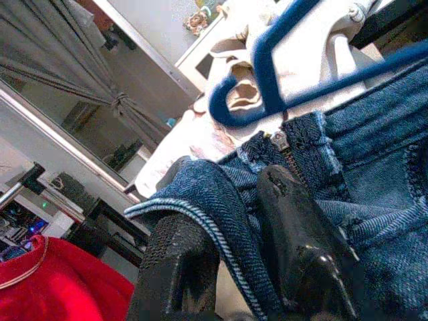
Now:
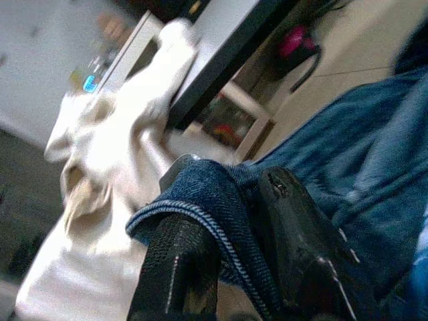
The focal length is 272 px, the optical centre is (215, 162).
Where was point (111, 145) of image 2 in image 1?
[302, 42]
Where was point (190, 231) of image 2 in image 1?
on the gripper
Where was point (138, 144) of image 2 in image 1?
[330, 46]
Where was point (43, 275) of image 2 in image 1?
[168, 164]
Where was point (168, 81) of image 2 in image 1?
out of view
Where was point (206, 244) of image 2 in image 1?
on the gripper
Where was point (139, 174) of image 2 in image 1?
[322, 77]
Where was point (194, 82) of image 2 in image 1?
out of view
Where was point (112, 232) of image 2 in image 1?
hidden
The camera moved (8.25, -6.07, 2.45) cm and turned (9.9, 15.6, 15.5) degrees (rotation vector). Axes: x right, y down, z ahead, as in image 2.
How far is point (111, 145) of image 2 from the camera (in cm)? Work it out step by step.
Match in image 1: (302, 42)
Lens distortion: small
Corrected for the turn = (302, 42) rotated by (-9.9, -15.6, -15.5) degrees = (197, 90)
Shift in x = 197 - 111 = 86 px
Pixels from centre = 197 - 215 = -18 px
Depth = (focal length · move right - pixels from centre · move ahead) / shift = (272 · 8.25 - (-18) · 2.45) / 86 = (2244 - (-44.1)) / 86 = 2288.1 / 86 = 26.6 cm
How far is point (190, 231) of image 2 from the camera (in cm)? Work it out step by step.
Match in image 1: it moves with the camera, so can't triangulate
Estimated depth ≈ 6.2 cm
